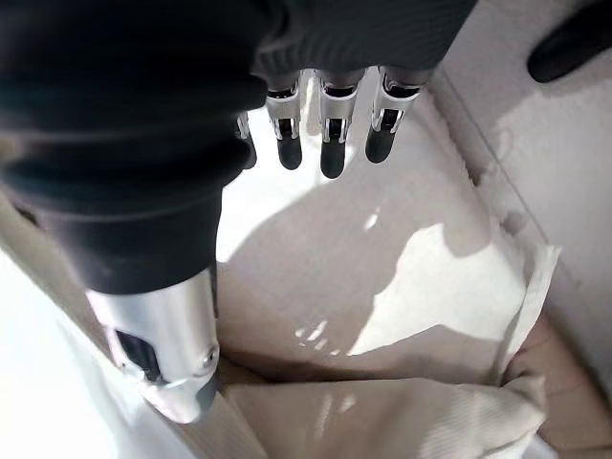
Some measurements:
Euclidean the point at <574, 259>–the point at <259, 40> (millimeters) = 869
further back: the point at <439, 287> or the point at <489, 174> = point at <489, 174>
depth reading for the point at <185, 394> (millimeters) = 81
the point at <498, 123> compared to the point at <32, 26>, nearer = point at <32, 26>
